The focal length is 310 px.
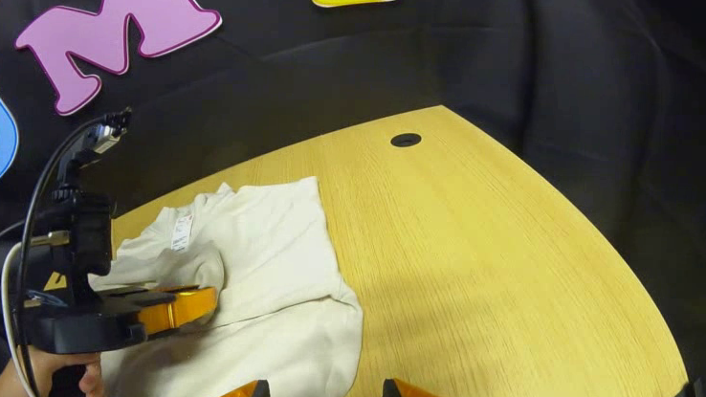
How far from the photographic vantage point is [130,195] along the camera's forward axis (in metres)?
0.603

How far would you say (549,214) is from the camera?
0.322 meters

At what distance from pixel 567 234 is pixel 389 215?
228 millimetres

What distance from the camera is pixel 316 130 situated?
2.165 feet

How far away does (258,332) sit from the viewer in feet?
0.870

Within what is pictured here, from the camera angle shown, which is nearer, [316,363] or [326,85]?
[316,363]

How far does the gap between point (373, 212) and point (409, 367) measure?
0.769ft

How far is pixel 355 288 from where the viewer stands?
30.3 centimetres

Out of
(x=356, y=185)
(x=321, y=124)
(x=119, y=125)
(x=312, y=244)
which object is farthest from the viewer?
(x=321, y=124)

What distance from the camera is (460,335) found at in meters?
0.229

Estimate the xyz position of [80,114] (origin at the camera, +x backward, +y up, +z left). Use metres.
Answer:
(-0.401, 0.229, 0.512)

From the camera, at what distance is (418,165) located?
48.3cm

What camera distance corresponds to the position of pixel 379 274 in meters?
0.314

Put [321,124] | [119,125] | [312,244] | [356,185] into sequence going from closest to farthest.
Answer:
[119,125] → [312,244] → [356,185] → [321,124]

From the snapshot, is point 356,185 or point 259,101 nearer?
point 356,185

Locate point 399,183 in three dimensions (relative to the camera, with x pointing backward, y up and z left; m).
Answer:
(-0.451, 0.027, -0.069)

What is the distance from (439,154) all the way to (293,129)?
31.5 centimetres

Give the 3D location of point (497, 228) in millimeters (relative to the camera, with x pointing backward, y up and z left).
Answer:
(-328, -32, -170)

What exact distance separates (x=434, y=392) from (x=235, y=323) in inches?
8.72

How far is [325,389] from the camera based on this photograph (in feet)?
0.671

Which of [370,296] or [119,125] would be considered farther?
[370,296]

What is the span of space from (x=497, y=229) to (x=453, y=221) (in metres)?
0.055

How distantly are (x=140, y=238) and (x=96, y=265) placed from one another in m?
0.397
